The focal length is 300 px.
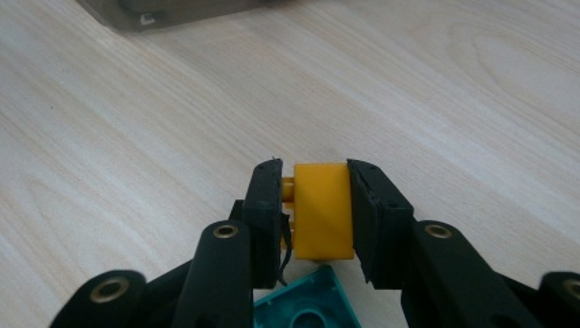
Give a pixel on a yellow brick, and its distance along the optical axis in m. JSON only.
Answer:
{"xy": [323, 208], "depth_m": 0.092}

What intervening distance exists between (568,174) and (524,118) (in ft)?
0.101

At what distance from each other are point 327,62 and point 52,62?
0.147 m

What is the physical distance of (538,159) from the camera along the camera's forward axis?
13.5cm

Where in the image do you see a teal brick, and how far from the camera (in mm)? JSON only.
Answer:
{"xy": [308, 304], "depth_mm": 100}

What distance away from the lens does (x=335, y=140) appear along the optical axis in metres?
0.141

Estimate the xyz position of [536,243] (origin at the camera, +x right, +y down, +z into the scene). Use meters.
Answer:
(0.105, 0.034, 0.125)

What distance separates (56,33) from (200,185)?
0.406 feet

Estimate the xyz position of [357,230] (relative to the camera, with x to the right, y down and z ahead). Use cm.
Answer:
(2.0, 1.9, 8.6)

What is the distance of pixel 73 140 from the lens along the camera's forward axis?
0.145 metres

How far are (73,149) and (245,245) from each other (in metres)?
0.126

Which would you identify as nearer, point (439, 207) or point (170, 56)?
point (439, 207)

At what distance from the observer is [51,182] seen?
138 millimetres

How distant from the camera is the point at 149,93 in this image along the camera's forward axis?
15.1 centimetres

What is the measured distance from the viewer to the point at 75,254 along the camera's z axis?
5.06 inches

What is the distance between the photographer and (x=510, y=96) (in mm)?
145

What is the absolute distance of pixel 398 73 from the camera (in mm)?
150

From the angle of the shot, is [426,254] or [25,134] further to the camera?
[25,134]
